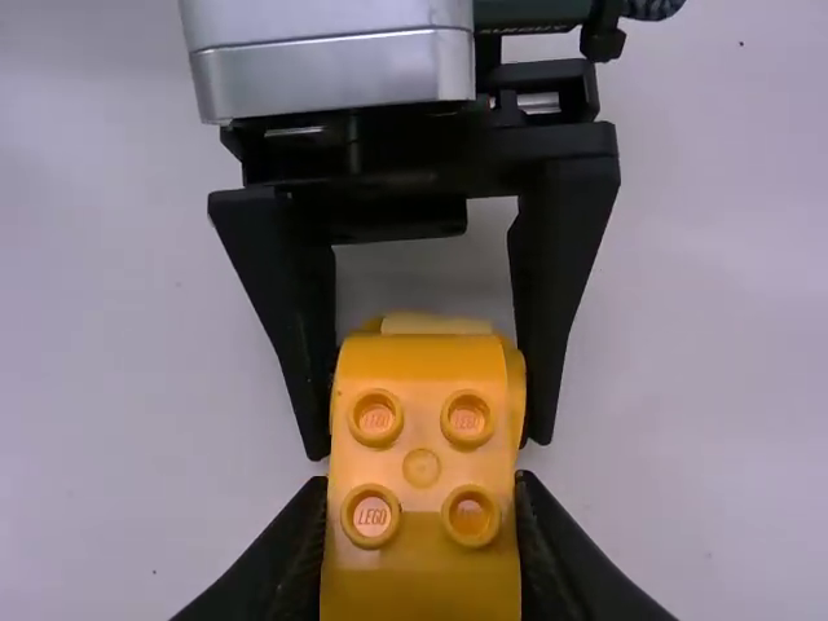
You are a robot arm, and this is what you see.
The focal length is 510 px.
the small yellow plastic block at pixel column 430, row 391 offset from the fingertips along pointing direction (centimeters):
0.7
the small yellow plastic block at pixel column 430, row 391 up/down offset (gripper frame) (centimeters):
up: 2.0
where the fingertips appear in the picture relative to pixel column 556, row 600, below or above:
above
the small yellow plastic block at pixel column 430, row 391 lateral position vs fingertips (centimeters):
right: 0.2
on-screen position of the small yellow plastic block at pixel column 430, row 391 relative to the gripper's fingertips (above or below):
above
